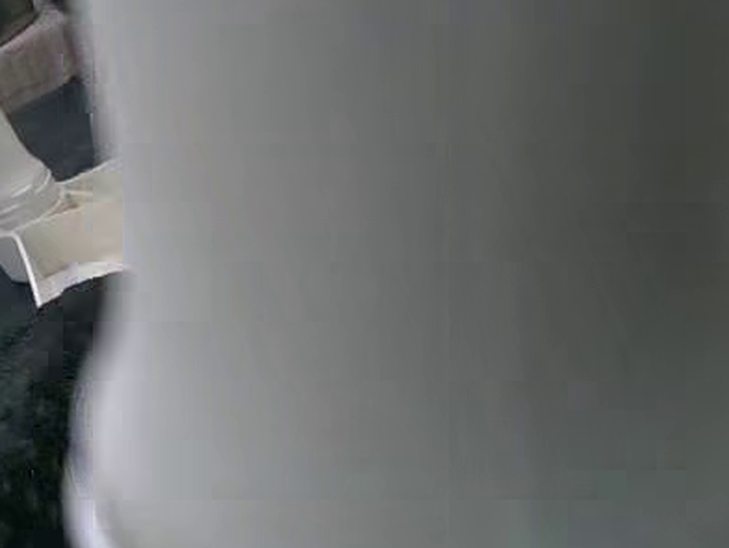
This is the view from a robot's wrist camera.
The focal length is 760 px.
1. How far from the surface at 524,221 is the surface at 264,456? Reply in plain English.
It comes to 3.1 cm.
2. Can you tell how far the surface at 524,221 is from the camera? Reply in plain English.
Estimated at 6.9 cm.
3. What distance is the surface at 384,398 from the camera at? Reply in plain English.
Roughly 6.3 cm from the viewpoint.
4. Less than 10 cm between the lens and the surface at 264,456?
Yes
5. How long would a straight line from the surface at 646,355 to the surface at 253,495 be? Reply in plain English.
Best guess: 3.5 cm.
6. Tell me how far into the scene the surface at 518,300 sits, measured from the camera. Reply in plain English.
6.6 cm from the camera.
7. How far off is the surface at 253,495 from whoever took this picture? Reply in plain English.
I'd say 6.4 cm.
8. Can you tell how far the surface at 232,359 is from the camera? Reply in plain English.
I'd say 6.8 cm.
